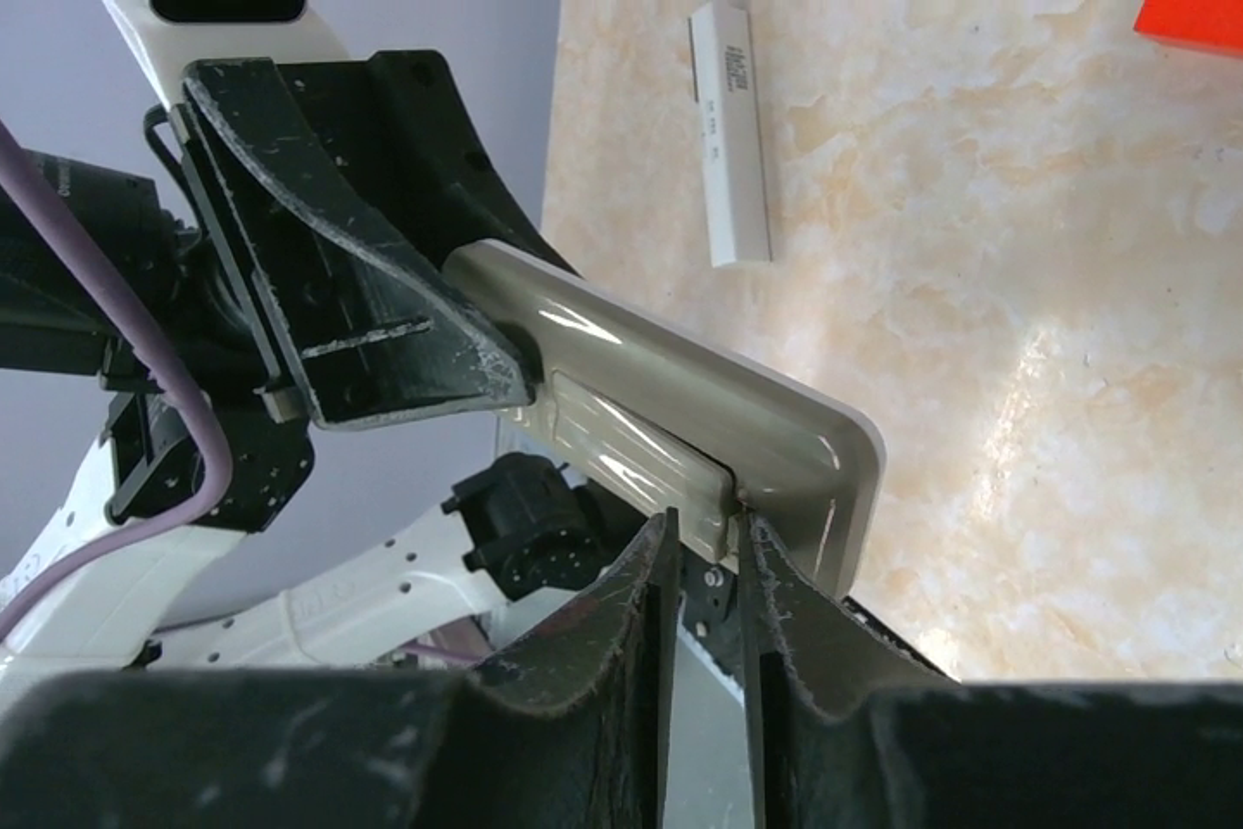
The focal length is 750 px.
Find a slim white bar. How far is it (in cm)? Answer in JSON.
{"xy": [736, 139], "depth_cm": 43.9}
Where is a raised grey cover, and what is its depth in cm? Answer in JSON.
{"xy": [625, 448], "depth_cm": 16.6}
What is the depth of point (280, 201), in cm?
18.6
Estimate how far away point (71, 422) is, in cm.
57.3
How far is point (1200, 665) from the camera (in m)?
0.291
